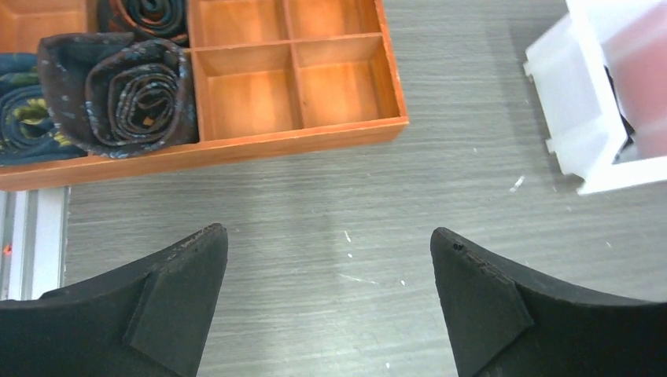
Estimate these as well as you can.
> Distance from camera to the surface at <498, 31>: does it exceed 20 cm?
Yes
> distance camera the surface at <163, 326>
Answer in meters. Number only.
0.094
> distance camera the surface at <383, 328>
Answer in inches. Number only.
12.0
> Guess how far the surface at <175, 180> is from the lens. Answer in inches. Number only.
12.2
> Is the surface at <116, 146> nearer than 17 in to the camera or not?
Yes
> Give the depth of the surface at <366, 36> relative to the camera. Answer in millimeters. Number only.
308
